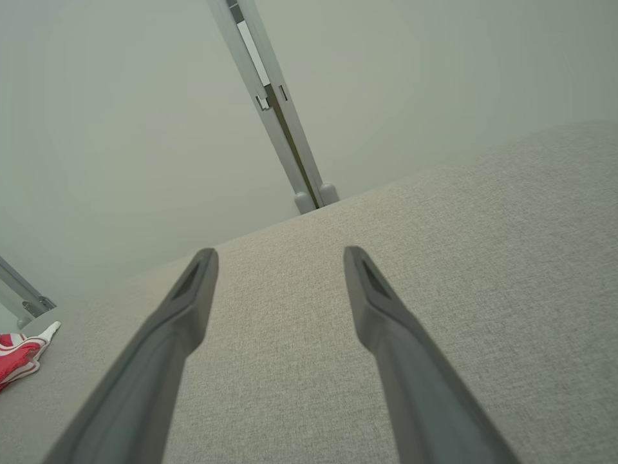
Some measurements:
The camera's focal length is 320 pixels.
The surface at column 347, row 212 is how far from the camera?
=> 44.7 cm
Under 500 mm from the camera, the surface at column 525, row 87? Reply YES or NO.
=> NO
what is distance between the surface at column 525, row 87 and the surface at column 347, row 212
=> 59.0 cm
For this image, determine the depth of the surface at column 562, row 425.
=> 18.6 cm
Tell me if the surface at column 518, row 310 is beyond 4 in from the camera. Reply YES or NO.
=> YES
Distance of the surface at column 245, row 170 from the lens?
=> 81.8 cm
